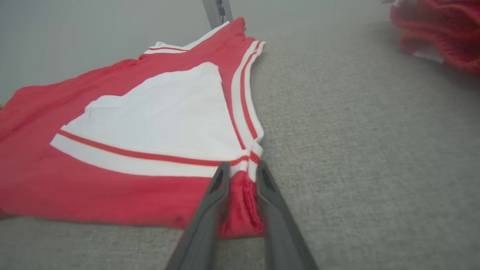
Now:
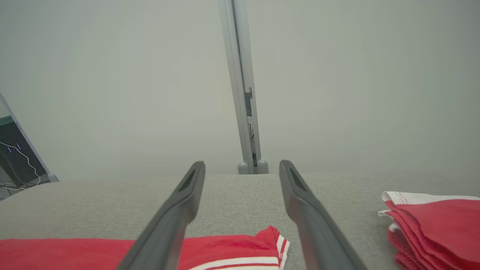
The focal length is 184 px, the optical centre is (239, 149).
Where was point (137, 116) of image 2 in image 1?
[69, 8]
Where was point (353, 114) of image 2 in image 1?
out of view
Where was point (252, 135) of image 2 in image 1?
[221, 7]
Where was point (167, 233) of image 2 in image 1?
on the gripper
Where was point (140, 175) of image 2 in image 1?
hidden
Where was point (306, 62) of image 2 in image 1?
out of view
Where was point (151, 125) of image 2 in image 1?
[91, 19]
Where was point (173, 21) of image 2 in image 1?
out of view
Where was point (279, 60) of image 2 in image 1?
out of view
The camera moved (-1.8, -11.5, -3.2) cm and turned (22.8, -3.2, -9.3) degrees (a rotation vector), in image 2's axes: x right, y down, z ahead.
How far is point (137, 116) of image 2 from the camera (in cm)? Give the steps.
Match in image 1: (69, 8)
Lens distortion: too large to triangulate
Estimated depth ≈ 66.2 cm
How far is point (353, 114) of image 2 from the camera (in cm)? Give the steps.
Match in image 1: out of view, so can't triangulate
Estimated depth ≈ 54.8 cm
